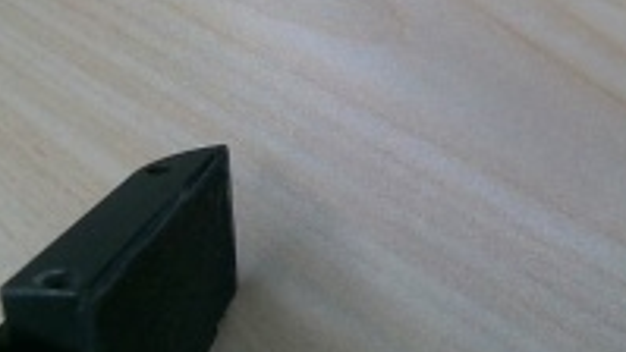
Looking at point column 272, row 130 and point column 108, row 227, what sits nearer the lens is point column 108, row 227.
The distance between the lens and point column 533, row 268 is 101 millimetres.
Measured from the camera, the closer of point column 489, row 114 and point column 152, row 253 is point column 152, row 253.
Comparing point column 108, row 243 and point column 511, row 174, the smaller distance from the camera belongs to point column 108, row 243.
